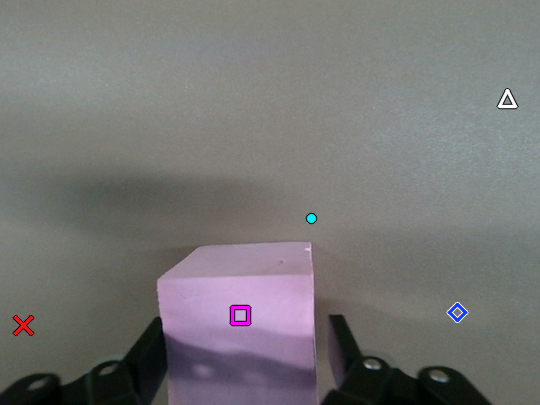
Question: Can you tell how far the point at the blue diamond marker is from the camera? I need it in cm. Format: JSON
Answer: {"answer_cm": 17.8}

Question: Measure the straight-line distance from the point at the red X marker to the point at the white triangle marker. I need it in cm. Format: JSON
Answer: {"answer_cm": 30.7}

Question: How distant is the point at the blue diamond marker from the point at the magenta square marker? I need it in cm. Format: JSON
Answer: {"answer_cm": 12.4}

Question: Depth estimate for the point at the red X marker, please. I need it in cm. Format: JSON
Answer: {"answer_cm": 20.7}

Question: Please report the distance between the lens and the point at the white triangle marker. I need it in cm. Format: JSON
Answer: {"answer_cm": 16.4}

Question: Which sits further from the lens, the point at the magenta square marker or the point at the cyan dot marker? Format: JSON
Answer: {"answer": "point at the cyan dot marker"}

